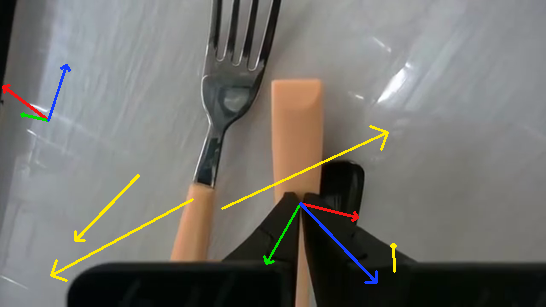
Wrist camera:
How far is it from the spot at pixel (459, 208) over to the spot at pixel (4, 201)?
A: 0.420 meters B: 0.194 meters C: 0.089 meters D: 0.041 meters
B: 0.194 meters

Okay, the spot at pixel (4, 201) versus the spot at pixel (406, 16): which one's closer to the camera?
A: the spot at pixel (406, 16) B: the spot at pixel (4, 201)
A: the spot at pixel (406, 16)

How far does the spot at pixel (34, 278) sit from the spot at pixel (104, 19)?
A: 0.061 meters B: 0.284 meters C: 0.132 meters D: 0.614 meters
C: 0.132 meters

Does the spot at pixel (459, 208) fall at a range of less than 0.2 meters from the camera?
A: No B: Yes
B: Yes

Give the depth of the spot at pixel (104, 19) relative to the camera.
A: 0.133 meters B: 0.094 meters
B: 0.094 meters

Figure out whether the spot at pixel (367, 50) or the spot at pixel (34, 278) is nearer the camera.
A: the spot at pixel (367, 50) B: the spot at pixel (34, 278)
A: the spot at pixel (367, 50)

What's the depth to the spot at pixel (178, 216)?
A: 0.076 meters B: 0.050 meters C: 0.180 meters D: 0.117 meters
D: 0.117 meters

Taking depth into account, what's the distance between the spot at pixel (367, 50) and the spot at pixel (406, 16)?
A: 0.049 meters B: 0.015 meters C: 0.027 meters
B: 0.015 meters

